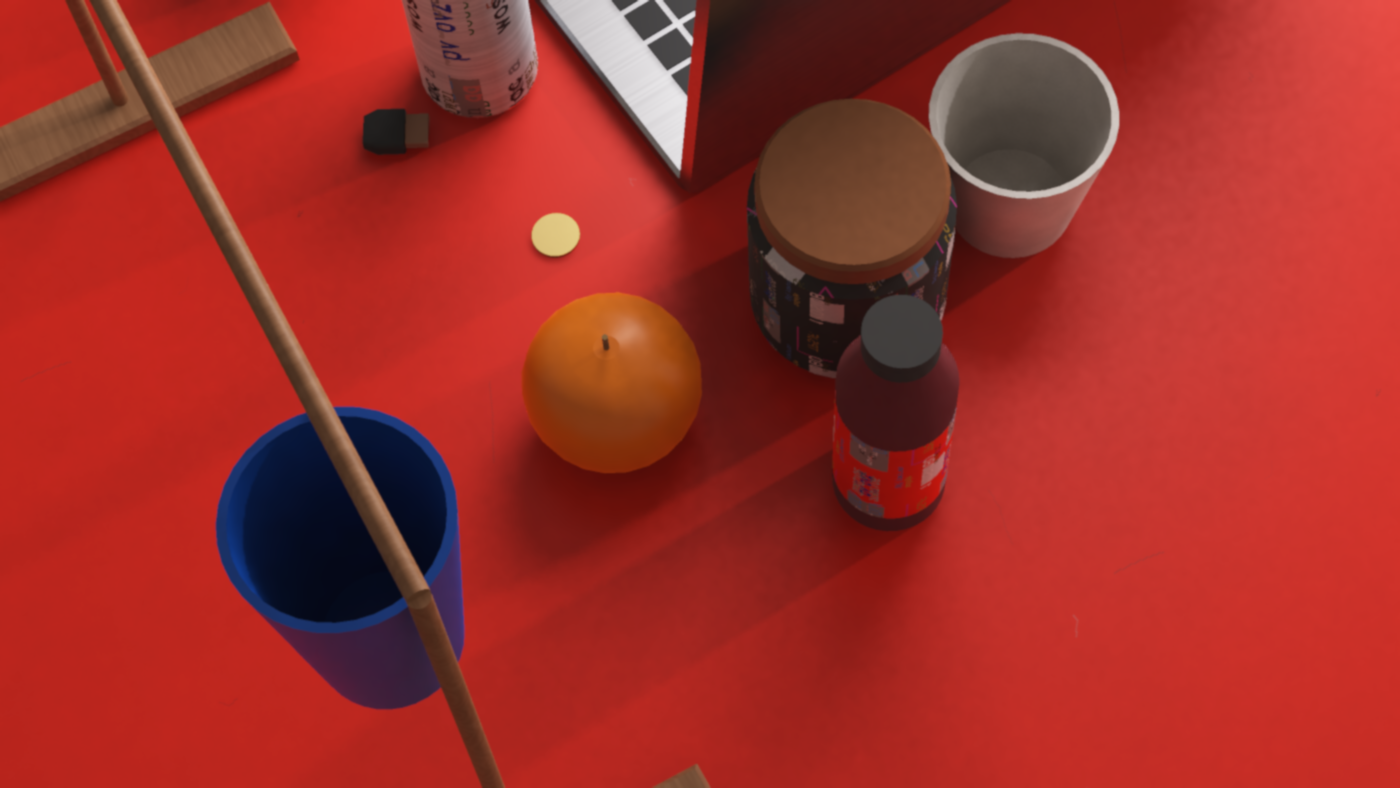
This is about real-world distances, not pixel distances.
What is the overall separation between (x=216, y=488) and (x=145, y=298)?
0.098 metres

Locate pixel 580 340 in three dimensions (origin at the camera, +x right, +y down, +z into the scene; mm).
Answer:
(-48, -22, 1047)

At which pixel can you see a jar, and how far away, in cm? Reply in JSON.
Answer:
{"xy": [845, 226], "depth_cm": 102.4}

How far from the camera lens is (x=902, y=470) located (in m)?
1.021

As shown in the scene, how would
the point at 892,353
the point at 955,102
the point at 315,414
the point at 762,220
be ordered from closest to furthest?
1. the point at 315,414
2. the point at 892,353
3. the point at 762,220
4. the point at 955,102

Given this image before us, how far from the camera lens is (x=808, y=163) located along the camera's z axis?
1.036 m

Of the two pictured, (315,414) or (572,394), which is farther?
(572,394)

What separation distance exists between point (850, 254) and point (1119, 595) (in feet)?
0.604

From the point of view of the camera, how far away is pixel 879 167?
40.73 inches

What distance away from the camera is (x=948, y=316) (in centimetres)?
112.1

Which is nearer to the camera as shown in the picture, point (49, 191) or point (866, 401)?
point (866, 401)

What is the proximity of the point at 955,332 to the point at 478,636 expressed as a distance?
0.794 feet

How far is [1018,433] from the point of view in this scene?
109.8 cm

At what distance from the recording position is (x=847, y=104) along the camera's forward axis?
1.047 metres

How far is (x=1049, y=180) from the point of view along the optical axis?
1.141 metres

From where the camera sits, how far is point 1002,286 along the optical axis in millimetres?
1126

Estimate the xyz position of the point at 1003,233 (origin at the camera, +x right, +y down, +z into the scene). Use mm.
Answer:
(128, -68, 1102)

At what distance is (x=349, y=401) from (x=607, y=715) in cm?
18.0
